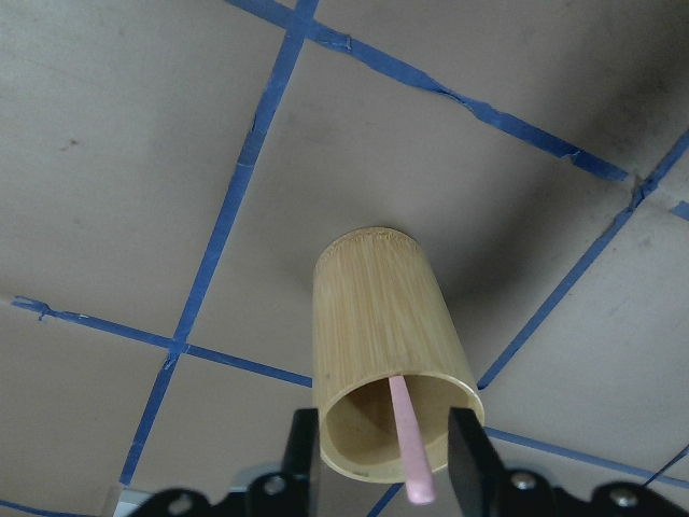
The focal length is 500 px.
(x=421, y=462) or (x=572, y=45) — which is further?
(x=572, y=45)

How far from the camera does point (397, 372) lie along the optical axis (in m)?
0.215

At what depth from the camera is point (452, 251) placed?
0.334m

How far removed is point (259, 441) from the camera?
42.8cm

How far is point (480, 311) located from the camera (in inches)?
14.32

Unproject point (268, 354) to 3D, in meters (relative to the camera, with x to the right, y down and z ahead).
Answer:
(-0.062, 0.075, 0.375)

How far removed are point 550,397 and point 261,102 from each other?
0.332 metres

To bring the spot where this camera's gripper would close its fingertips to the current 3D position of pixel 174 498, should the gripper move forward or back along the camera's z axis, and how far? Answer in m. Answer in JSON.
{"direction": "back", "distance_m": 0.057}

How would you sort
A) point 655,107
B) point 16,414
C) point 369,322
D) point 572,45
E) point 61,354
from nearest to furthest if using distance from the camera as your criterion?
point 369,322, point 572,45, point 655,107, point 61,354, point 16,414

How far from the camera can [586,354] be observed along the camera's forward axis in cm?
39.4

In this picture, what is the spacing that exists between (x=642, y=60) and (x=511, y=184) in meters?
0.095

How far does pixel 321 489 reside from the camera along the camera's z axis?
473 mm

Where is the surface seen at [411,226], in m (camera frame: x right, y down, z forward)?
(0.040, -0.019, 0.322)

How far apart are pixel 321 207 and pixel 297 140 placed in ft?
0.148

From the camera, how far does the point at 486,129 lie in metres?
0.289

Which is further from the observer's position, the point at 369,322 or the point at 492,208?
the point at 492,208

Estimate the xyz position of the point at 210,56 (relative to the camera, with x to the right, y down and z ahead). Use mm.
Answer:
(-73, -104, 259)

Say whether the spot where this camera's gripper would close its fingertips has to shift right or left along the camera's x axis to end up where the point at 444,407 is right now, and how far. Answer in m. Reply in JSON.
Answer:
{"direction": "right", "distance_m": 0.039}

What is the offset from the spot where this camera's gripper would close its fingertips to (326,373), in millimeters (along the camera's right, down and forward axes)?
(-22, -4, 79)

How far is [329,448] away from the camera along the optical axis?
9.66 inches

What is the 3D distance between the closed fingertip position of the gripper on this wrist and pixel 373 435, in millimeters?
123

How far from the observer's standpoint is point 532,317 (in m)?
0.370

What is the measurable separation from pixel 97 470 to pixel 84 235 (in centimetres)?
24.5

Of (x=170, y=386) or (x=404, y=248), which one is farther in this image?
(x=170, y=386)

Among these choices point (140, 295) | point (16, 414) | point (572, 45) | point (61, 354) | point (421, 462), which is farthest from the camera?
point (16, 414)

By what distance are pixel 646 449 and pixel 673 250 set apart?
231mm

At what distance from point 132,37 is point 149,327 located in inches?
7.68
